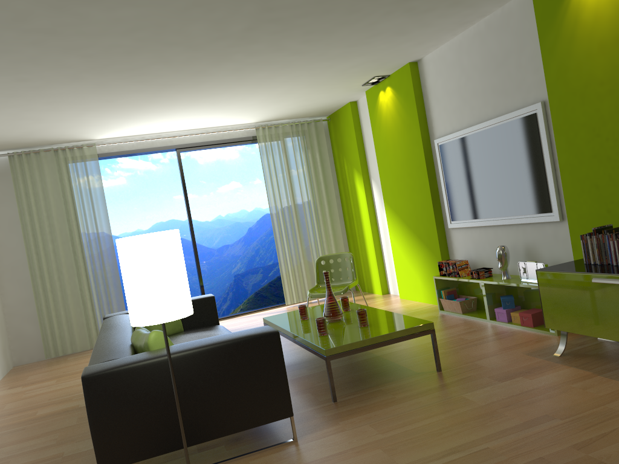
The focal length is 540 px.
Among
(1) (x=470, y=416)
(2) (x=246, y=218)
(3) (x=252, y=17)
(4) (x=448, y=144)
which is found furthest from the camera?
(2) (x=246, y=218)

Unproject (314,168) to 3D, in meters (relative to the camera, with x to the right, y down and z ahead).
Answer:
(0.07, -0.93, 7.78)

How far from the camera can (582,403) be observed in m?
2.79

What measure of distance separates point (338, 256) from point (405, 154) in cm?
138

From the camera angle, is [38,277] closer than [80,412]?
No

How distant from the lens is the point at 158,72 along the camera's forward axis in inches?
180

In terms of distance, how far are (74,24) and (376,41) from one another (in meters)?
2.52

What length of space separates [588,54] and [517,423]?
2.47 m

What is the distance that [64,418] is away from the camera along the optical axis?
407cm

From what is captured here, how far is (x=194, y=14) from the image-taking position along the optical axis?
3.52 m

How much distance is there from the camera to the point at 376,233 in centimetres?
723

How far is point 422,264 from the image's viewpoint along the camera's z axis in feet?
20.0

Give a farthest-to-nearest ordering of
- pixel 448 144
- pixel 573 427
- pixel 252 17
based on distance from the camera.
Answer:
pixel 448 144
pixel 252 17
pixel 573 427

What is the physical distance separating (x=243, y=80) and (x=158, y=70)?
98 cm

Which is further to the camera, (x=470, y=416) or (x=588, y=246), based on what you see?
(x=588, y=246)

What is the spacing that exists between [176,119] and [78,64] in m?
2.39

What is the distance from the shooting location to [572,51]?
146 inches

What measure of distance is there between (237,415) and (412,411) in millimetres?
1004

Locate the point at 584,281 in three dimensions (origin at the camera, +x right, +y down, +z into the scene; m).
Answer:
(1.68, 0.30, 3.29)

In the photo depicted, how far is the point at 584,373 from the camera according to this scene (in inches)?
126

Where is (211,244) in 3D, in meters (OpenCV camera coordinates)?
(-2.47, 0.33, 13.55)

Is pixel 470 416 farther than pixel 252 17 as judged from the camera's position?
No

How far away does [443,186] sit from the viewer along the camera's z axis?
5.57 meters
